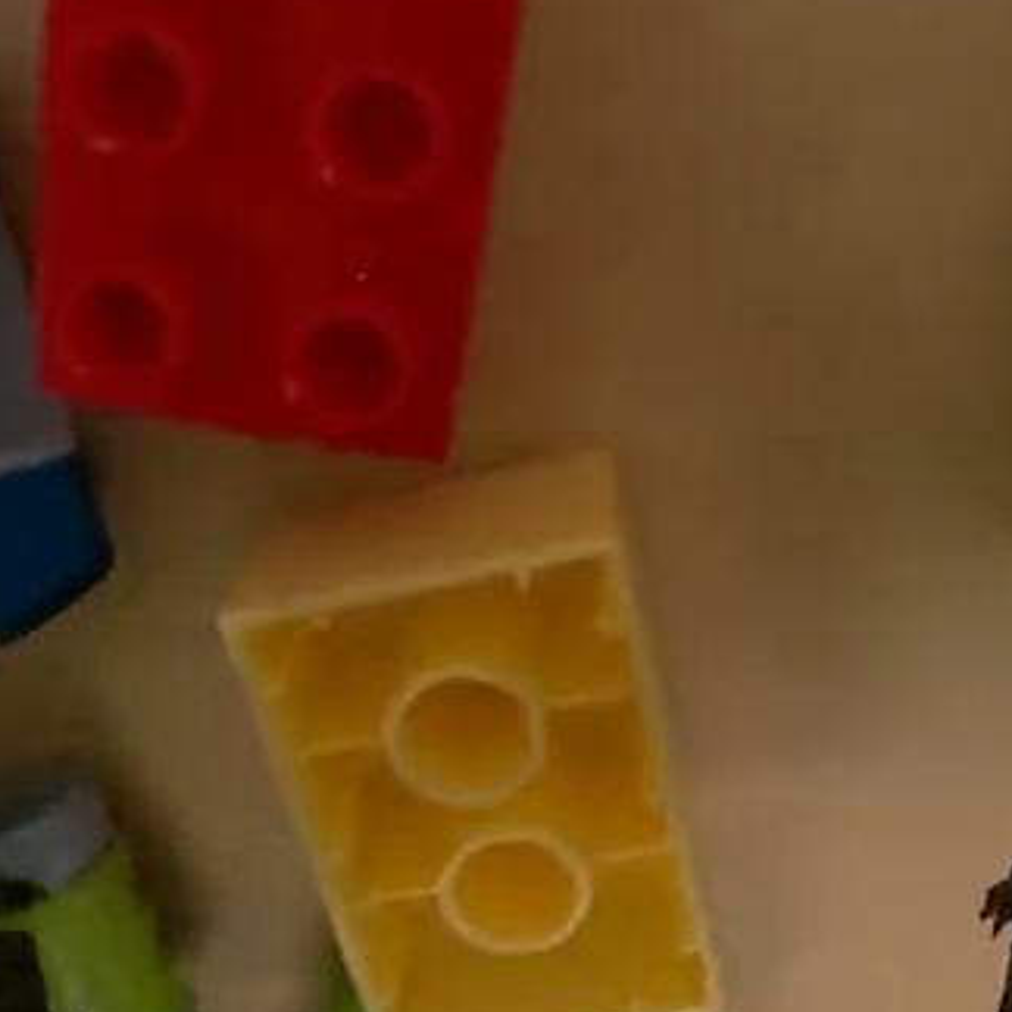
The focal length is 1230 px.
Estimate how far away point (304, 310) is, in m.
0.087
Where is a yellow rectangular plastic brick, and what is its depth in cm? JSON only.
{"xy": [441, 657], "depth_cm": 9.6}
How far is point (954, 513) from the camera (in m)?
0.115
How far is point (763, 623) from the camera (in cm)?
12.0
